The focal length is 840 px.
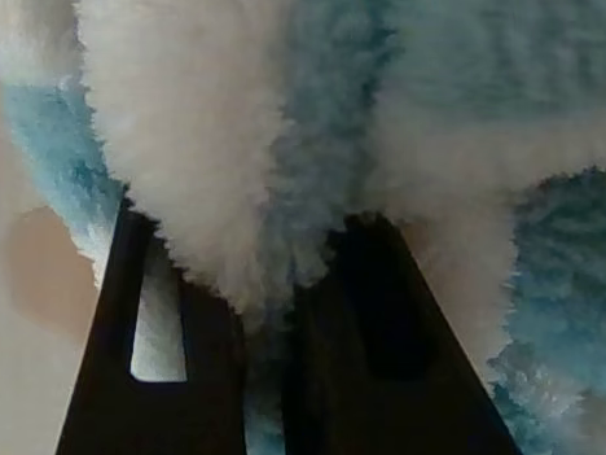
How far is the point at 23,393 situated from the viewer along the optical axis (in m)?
0.25

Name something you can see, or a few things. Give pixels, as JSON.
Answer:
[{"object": "cloth", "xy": [254, 78]}]

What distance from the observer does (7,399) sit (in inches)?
10.00

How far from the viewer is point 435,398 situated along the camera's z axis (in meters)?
0.08

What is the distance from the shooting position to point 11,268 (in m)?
0.26

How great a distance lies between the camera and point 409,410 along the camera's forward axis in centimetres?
8.1

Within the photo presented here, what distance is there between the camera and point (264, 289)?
96 millimetres
